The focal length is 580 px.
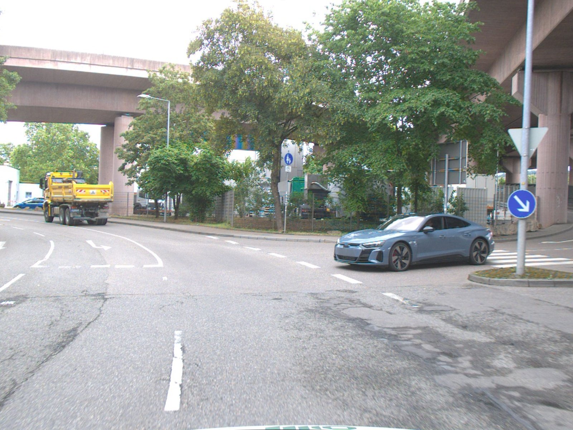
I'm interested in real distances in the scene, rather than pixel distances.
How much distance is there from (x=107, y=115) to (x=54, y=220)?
15932 millimetres

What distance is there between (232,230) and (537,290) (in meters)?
22.6

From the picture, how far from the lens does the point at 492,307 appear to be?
9.07m

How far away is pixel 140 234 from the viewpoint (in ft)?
101

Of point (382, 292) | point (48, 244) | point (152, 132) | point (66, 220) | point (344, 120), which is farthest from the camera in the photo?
point (152, 132)

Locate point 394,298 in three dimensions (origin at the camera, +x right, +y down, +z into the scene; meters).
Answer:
(1.85, 1.37, 9.98)

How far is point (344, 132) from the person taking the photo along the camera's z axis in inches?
1394

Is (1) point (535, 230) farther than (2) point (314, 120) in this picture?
Yes

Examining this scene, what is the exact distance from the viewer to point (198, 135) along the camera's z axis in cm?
4758

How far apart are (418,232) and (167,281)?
6.49 metres

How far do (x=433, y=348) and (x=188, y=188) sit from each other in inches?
1370

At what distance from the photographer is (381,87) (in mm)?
30504

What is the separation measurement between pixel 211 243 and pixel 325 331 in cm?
1742

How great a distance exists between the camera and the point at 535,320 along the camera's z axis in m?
8.16

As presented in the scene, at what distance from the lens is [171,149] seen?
40087 mm

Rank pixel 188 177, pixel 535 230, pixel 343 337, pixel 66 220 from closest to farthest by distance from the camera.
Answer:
pixel 343 337
pixel 535 230
pixel 66 220
pixel 188 177

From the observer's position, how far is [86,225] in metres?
38.0

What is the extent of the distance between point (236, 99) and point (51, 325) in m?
23.1

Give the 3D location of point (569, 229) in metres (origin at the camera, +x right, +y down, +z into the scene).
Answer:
(16.77, 0.81, 34.45)

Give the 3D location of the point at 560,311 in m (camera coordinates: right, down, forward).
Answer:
(4.23, 1.41, 8.98)

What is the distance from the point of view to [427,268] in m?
14.9

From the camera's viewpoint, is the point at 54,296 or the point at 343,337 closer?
the point at 343,337
